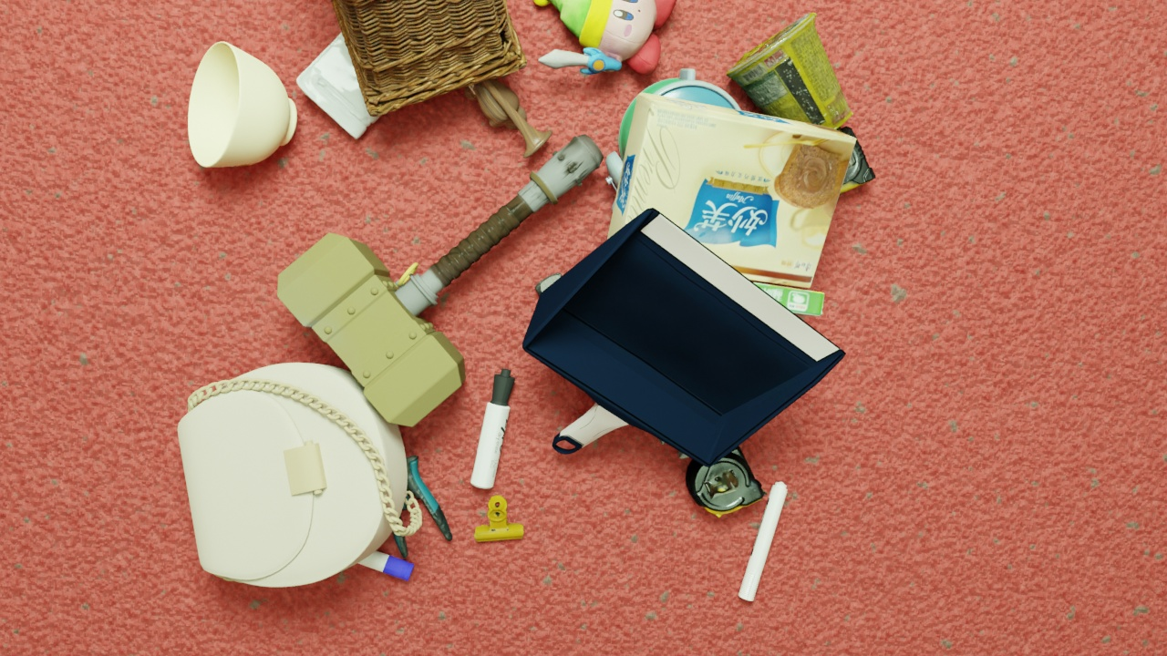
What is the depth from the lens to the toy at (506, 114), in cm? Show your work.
Edge pixels: (473, 84), (536, 152)
True size parallel to the image plane ≈ 9.4 cm
Apparent size = √((536 - 473)² + (152 - 84)²) = 93 px
Focal length ≈ 840 px
Distance = focal length · true size / apparent size = 840 · 9.4 / 93 = 84.9 cm
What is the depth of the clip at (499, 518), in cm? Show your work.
Edge pixels: (474, 531), (524, 531)
True size parallel to the image plane ≈ 5.3 cm
Apparent size = 524 - 474 = 50 px
Distance = focal length · true size / apparent size = 840 · 5.3 / 50 = 89.0 cm
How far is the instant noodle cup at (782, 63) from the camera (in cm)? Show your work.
Edge pixels: (776, 33), (838, 128)
True size parallel to the image plane ≈ 11.5 cm
Apparent size = √((838 - 776)² + (128 - 33)²) = 113 px
Distance = focal length · true size / apparent size = 840 · 11.5 / 113 = 85.5 cm
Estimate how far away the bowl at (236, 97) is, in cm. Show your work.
Edge pixels: (225, 41), (225, 167)
True size parallel to the image plane ≈ 12.3 cm
Apparent size = 167 - 41 = 126 px
Distance = focal length · true size / apparent size = 840 · 12.3 / 126 = 82.0 cm
